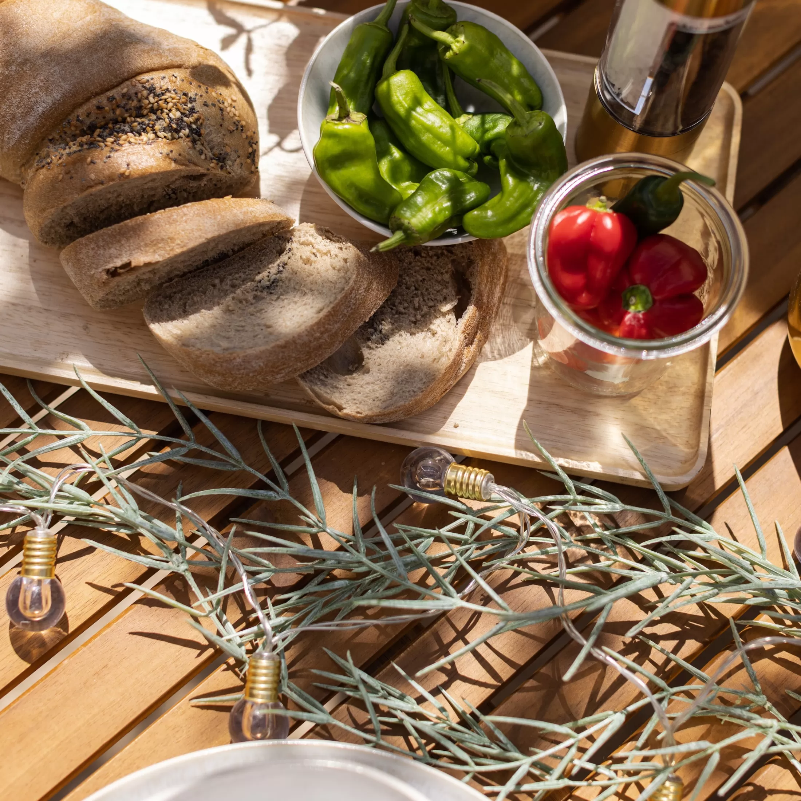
Operator: Report the depth value at the bread slice near 269,307.
Robot: about 0.509 m
Operator: Tell me the distance from the camera to the glass jar.
Robot: about 0.454 m
Operator: What is the Euclidean distance between the glass jar near 603,347 and the green padron pepper near 521,174?
Robot: about 0.099 m
Operator: From this vantage point, how far off is the green padron pepper near 521,174?
Robot: about 0.504 m
Operator: What's the camera depth reading for the point at 37,552?
Robot: about 0.484 m
